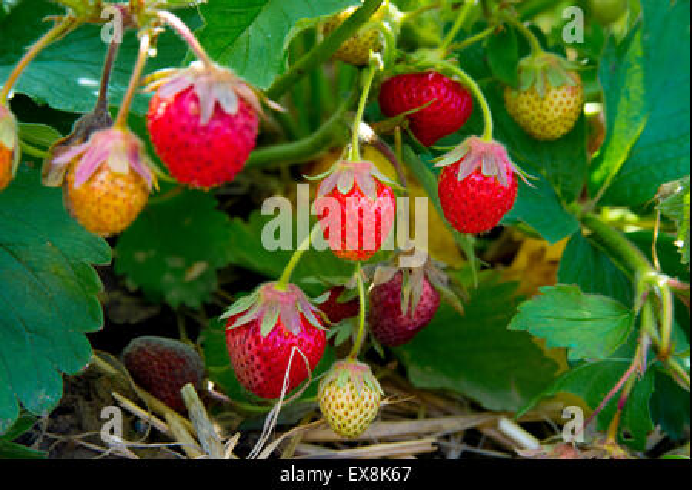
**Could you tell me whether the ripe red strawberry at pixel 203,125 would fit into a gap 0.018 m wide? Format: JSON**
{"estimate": false}

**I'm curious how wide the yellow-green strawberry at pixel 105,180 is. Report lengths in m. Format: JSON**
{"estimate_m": 0.026}

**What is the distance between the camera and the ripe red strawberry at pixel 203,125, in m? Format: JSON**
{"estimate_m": 0.321}

